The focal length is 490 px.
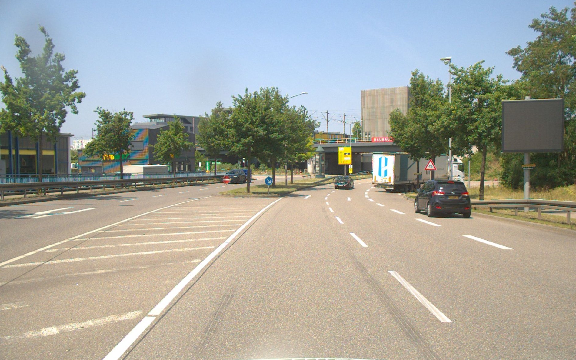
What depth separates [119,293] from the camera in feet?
20.9

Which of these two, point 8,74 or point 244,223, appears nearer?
point 244,223

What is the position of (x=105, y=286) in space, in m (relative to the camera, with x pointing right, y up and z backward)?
(-2.52, -1.41, -6.79)

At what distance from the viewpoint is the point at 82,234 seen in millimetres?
12338

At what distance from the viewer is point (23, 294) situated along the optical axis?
6306mm

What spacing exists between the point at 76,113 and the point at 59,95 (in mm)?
1348

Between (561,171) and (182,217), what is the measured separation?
108ft

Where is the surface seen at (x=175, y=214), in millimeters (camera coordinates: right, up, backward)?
(-4436, -1286, -19366)

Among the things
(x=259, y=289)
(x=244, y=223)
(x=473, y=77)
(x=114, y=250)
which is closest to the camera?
(x=259, y=289)

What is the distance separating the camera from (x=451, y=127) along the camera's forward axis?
2732 centimetres

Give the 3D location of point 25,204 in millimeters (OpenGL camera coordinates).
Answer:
(-12206, -1102, -22900)

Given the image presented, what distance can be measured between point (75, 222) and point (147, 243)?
5.62 metres

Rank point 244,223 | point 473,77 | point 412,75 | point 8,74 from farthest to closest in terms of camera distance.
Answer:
point 412,75
point 8,74
point 473,77
point 244,223

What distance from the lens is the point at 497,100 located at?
2365 centimetres

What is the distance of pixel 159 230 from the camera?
1377 cm

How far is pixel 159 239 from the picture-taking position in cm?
1179

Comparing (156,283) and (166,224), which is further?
(166,224)

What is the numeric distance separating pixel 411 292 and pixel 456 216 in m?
15.8

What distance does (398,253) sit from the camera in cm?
1039

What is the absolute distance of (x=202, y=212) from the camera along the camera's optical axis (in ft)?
67.6

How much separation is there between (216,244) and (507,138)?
599 inches

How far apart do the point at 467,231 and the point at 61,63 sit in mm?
22283

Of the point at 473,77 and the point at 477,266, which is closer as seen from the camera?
the point at 477,266
